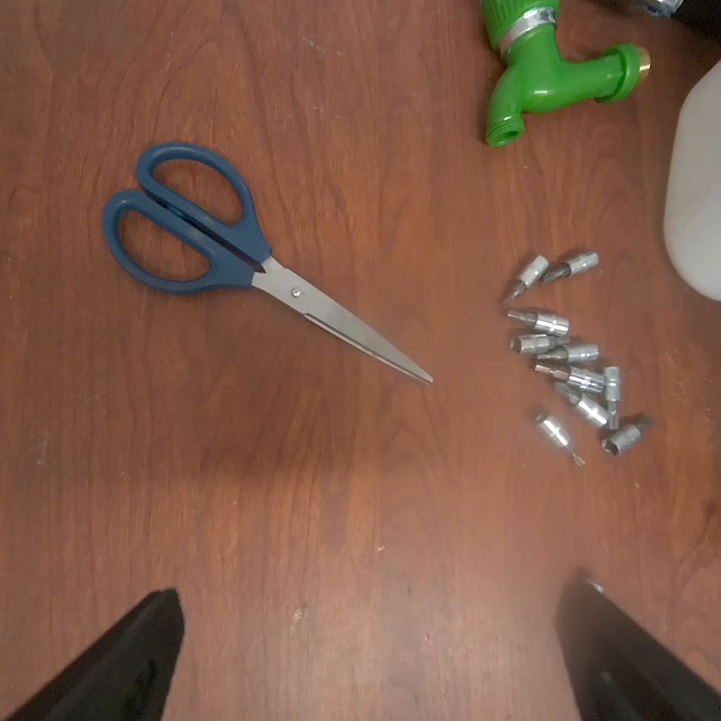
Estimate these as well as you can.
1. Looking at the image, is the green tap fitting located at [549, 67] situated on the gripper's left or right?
right
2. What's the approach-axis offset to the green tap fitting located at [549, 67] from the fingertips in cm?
20.0 cm
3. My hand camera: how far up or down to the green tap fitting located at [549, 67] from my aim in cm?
up: 12.6 cm
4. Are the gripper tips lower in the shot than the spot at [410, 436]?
yes
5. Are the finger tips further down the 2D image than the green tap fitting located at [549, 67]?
yes
